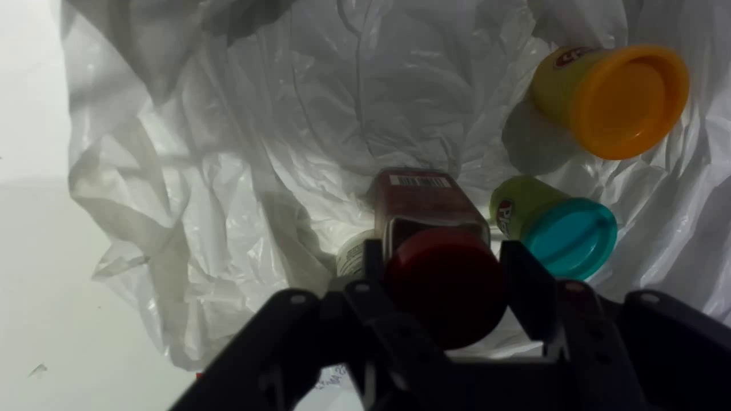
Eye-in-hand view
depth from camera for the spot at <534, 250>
~20.1 cm

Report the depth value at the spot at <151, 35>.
~14.6 cm

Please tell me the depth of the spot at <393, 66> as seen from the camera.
~20.7 cm

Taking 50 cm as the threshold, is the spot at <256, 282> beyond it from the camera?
No

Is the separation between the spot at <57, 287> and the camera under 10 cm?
No

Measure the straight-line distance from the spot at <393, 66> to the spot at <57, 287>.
~23.0 cm

